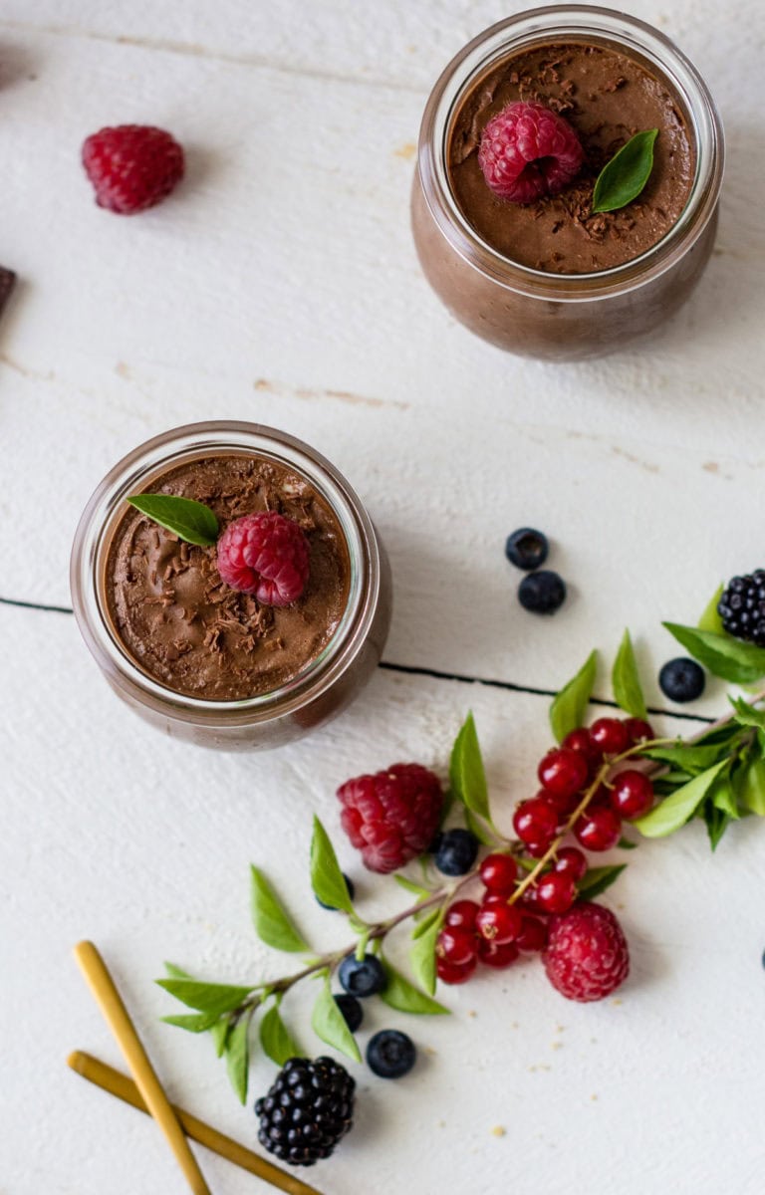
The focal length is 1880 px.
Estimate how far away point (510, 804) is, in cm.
44.5
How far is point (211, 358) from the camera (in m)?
0.451
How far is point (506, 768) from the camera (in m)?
0.446
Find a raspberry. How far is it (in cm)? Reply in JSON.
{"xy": [390, 814], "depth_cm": 42.4}
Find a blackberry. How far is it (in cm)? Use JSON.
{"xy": [306, 1110], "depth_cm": 42.1}
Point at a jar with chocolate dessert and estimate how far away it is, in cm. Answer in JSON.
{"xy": [231, 585], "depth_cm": 38.6}
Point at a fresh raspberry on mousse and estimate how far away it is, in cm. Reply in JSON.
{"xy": [528, 153], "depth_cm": 38.6}
